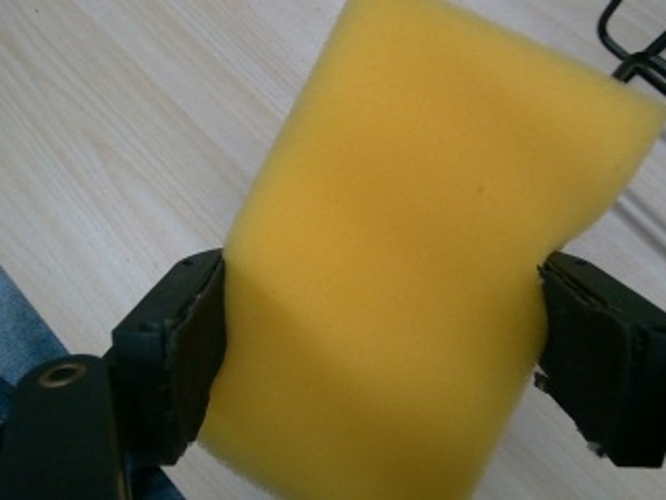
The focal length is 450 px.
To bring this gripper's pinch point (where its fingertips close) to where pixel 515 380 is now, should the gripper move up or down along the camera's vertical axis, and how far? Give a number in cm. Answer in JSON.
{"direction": "down", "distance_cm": 2.0}

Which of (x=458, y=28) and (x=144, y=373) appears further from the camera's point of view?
(x=458, y=28)

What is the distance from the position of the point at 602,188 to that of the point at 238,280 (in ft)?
0.248

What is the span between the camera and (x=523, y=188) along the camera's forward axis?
0.088 m

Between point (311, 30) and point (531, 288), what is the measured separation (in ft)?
0.551

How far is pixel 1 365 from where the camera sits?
0.266m

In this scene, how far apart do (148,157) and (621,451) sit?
0.658 ft

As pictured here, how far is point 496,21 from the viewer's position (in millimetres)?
200

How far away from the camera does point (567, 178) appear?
3.46 inches

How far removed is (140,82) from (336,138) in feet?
0.531

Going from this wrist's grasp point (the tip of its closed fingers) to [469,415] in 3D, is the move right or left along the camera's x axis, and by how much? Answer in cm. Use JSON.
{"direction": "right", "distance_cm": 1.8}

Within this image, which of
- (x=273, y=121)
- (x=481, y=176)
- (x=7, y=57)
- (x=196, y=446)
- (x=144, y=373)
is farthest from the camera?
(x=7, y=57)

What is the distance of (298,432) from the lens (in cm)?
9.4

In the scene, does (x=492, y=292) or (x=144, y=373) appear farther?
(x=492, y=292)

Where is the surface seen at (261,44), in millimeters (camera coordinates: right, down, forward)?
(-33, -95, 209)

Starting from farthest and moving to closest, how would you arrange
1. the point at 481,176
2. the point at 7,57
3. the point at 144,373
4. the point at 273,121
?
the point at 7,57, the point at 273,121, the point at 481,176, the point at 144,373

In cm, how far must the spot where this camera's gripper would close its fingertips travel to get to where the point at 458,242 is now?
2.9

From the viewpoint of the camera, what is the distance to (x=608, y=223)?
179 millimetres

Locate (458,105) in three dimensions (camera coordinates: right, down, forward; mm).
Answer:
(25, -29, 89)

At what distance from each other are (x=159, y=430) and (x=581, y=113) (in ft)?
0.308

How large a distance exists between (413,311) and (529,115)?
45 millimetres

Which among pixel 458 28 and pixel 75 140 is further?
pixel 75 140

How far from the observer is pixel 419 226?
0.295 feet

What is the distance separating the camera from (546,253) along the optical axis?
90mm

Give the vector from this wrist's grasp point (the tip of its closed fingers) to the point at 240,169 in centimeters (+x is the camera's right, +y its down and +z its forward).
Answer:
(-5.0, -4.2, 8.7)

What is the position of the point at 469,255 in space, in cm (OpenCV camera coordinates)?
(2.7, 0.1, 8.9)

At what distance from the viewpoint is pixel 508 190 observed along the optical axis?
0.290 feet
